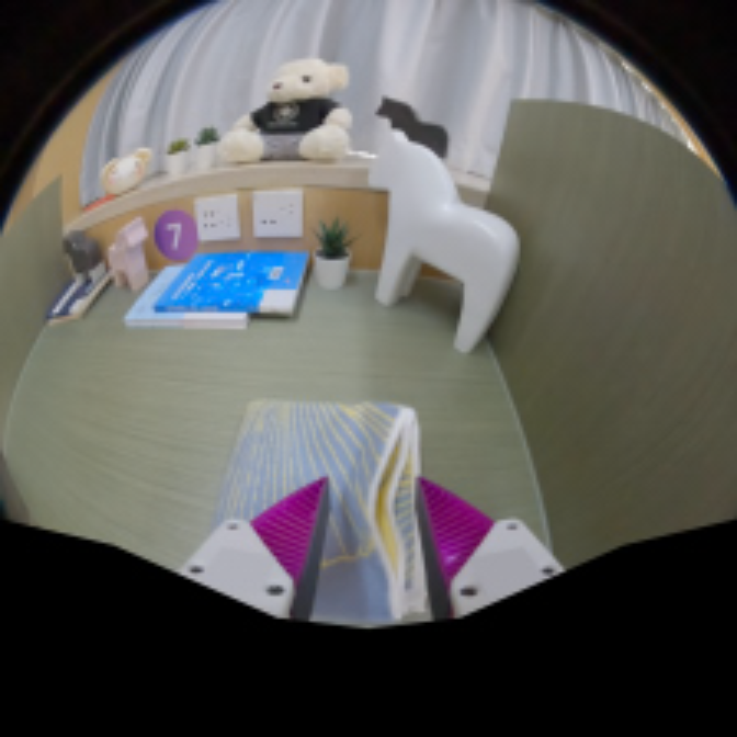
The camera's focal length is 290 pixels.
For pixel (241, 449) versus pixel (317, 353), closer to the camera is pixel (241, 449).
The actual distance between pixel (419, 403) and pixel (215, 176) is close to four hundred ninety-three millimetres.
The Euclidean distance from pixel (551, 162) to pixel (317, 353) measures three hundred ninety millimetres.
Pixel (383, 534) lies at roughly two hundred nine millimetres from the camera.
